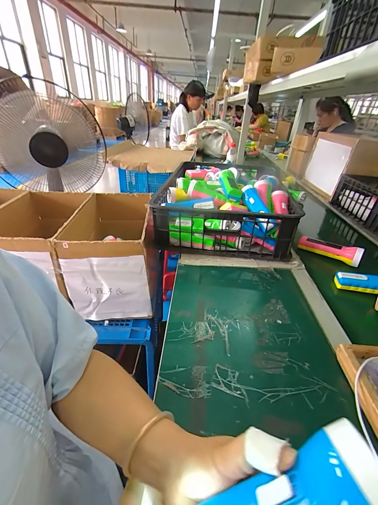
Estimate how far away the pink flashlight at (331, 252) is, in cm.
67.1
